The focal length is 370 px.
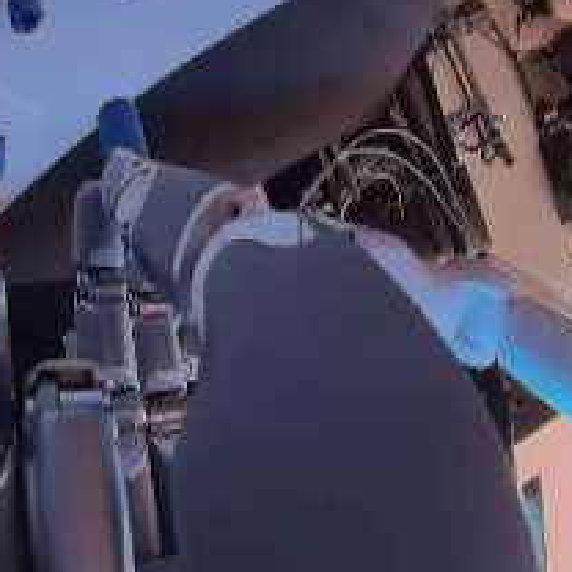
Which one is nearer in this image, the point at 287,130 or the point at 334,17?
the point at 334,17

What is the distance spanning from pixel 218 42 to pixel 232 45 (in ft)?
0.052

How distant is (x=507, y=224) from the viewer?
2.534m

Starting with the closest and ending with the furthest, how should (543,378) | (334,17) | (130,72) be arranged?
(130,72) < (334,17) < (543,378)

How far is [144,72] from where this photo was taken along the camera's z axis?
0.224 metres

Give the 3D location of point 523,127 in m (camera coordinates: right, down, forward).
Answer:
(1.775, -0.953, 2.429)

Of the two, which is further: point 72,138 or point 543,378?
point 543,378

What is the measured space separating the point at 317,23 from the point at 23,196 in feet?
0.898

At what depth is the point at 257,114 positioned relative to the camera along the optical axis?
1.331 ft

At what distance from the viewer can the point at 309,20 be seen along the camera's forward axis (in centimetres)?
28.3

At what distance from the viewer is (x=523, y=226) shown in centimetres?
253.3

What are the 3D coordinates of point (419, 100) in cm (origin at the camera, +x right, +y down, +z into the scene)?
(24.6, -26.9, 63.6)

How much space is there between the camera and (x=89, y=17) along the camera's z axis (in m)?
0.150

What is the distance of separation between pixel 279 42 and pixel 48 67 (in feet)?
0.625

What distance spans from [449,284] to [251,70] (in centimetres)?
32.7

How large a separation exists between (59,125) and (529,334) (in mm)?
524

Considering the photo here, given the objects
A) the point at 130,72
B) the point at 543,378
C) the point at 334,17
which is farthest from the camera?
the point at 543,378

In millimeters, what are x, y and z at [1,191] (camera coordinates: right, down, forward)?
(-210, -64, 223)

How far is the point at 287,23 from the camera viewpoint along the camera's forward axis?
0.271 meters

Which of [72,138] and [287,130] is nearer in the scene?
[72,138]

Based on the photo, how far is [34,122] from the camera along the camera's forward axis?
0.189 meters

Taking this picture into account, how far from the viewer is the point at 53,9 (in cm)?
13.0

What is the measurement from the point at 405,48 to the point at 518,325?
312 mm
